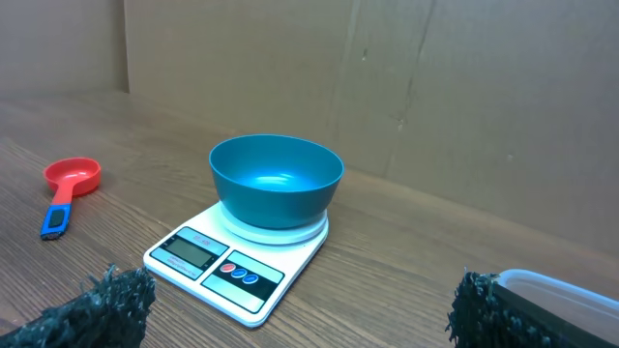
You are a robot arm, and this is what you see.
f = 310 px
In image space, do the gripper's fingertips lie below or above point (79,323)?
above
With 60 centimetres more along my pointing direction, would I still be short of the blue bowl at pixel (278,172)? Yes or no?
no
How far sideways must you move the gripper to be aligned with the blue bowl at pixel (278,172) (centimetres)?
left: 4.6 centimetres
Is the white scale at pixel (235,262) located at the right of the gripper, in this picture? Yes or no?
no
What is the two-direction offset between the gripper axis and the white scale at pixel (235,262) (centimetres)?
left: 7.8 centimetres; down: 15.6 centimetres
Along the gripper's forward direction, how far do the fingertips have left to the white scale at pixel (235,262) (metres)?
0.193 metres
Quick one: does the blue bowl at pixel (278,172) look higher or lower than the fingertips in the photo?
higher
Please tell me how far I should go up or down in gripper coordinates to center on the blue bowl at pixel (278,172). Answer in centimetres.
down: 12.5 centimetres
